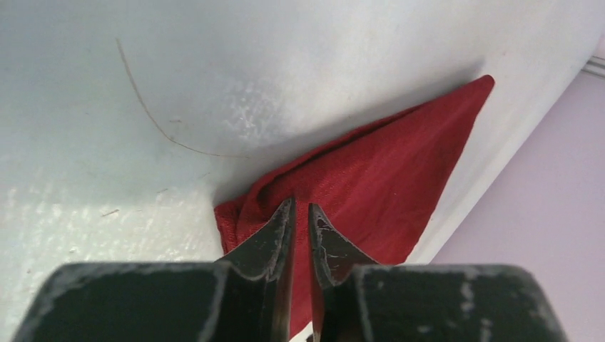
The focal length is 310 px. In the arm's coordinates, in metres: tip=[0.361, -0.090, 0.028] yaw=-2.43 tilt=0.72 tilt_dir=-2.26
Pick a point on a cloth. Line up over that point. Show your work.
Cloth: pixel (374, 176)
Where the gripper would land: (275, 186)
Gap right in the picture ≈ 0.066 m
Gap up in the picture ≈ -0.024 m (measured in the arm's xy plane; from this camera angle, the point appears above the landing spot)
Picture right, in the arm's axes = (cos(yaw), sin(yaw)) = (cos(-2.43), sin(-2.43)) = (-0.757, -0.653)
Picture up, in the arm's axes = (-sin(yaw), cos(yaw)) = (0.653, -0.757)
Move = gap right × picture right + gap up × picture up = 0.066 × (-0.757, -0.653) + (-0.024) × (0.653, -0.757) = (-0.066, -0.025) m
New position = tip + move = (0.361, -0.090) + (-0.066, -0.025) = (0.295, -0.115) m
Distance to move = √((-0.066)² + (-0.025)²) = 0.071 m
Lined up before the move (within 0.02 m)? 0.071 ≥ 0.02, so no
